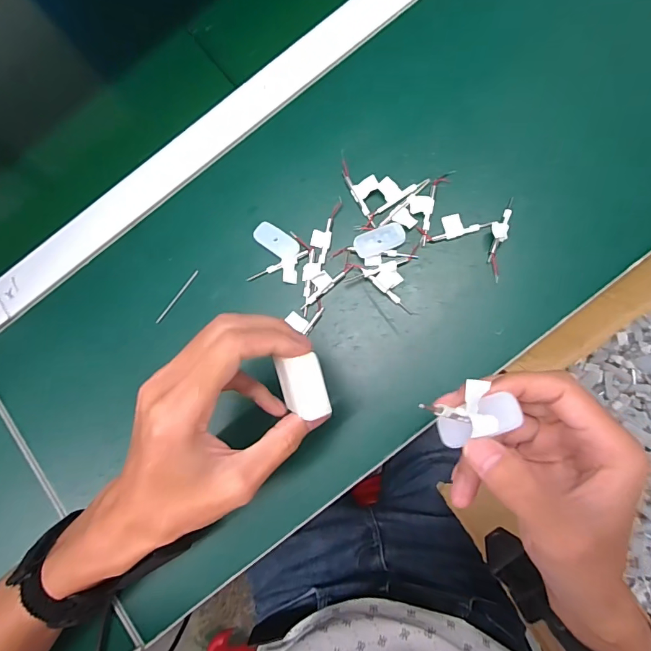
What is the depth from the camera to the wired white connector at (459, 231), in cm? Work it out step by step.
Edges: (429, 240), (491, 222)
Real span across the line of sight ≈ 5.4 cm
Apparent span = √((491 − 429)² + (240 − 222)²) = 65 px
Focal length ≈ 430 px
Depth = focal length × real span ÷ apparent span = 430 × 5.4 ÷ 65 = 35.7 cm
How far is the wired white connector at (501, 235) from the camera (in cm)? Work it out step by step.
Edges: (512, 198), (496, 282)
Real span across the line of sight ≈ 7.0 cm
Apparent span = √((512 − 496)² + (282 − 198)²) = 86 px
Depth = focal length × real span ÷ apparent span = 430 × 7.0 ÷ 86 = 35.0 cm
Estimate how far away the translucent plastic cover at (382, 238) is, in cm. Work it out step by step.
Edges: (354, 250), (405, 231)
Real span across the line of sight ≈ 4.5 cm
Apparent span = √((405 − 354)² + (250 − 231)²) = 54 px
Depth = focal length × real span ÷ apparent span = 430 × 4.5 ÷ 54 = 35.8 cm
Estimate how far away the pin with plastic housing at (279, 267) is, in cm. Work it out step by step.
Edges: (246, 281), (308, 253)
Real span across the line of sight ≈ 5.8 cm
Apparent span = √((308 − 246)² + (281 − 253)²) = 68 px
Depth = focal length × real span ÷ apparent span = 430 × 5.8 ÷ 68 = 36.7 cm
